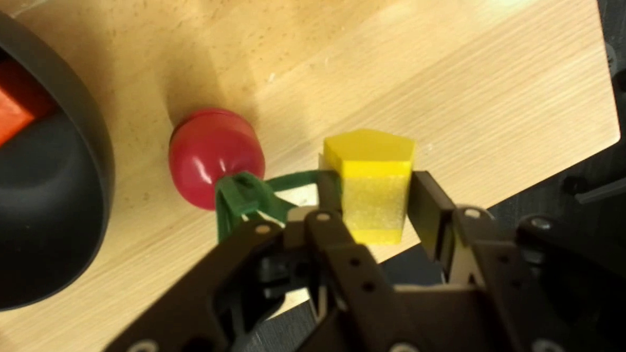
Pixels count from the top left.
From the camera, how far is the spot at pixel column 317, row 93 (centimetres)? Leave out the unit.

23.8

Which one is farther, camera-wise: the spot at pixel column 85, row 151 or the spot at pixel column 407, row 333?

spot at pixel column 85, row 151

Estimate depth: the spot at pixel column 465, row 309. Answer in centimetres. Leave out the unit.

8.7

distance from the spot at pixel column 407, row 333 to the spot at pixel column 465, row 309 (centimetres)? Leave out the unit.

2.5

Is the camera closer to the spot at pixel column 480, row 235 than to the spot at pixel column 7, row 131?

yes

